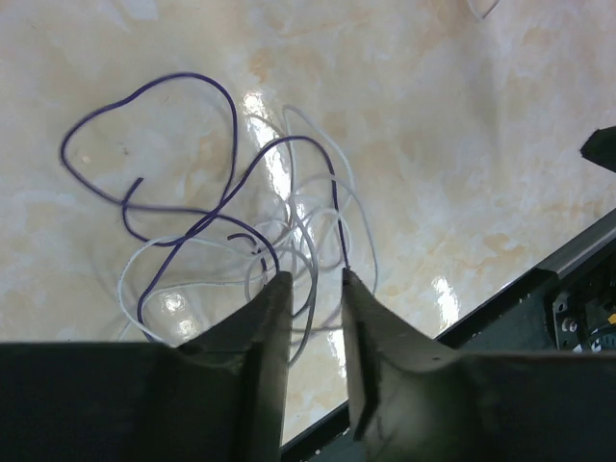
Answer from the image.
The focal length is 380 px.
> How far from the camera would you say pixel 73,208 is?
0.157 m
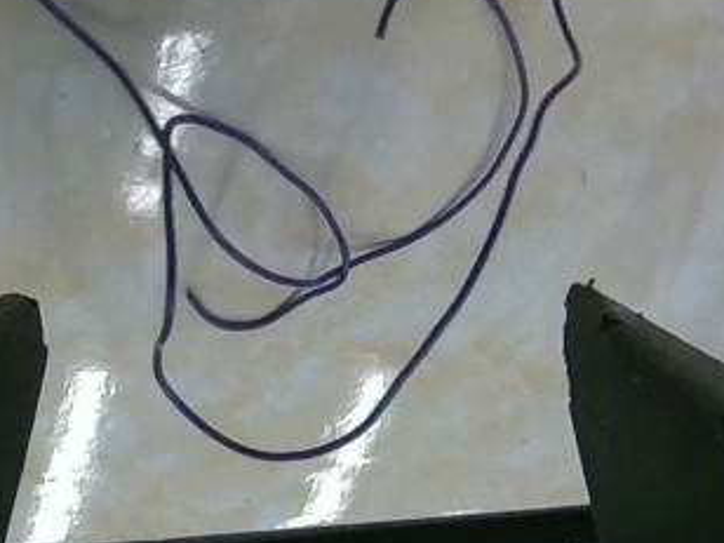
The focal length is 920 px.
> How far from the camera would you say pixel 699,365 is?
0.112 m
